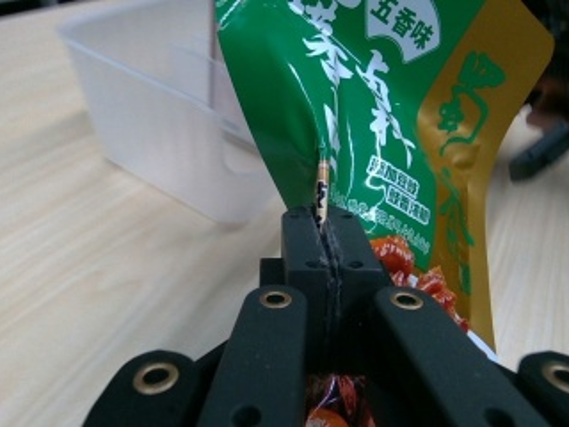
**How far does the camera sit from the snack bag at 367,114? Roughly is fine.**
0.15 m

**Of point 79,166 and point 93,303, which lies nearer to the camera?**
Point 93,303

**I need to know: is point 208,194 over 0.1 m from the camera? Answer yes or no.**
Yes

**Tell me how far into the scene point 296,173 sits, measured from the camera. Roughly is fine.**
0.14 m

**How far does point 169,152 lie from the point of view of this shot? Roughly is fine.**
0.23 m

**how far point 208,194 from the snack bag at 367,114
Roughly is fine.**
0.12 m

